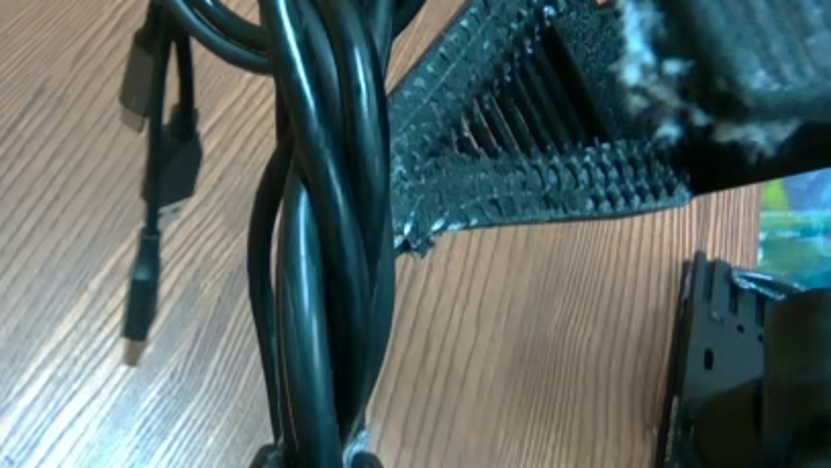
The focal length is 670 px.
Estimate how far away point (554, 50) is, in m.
0.13
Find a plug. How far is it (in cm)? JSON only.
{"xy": [141, 295], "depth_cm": 41.1}
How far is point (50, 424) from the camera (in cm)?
36.6
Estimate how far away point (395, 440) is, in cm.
39.5
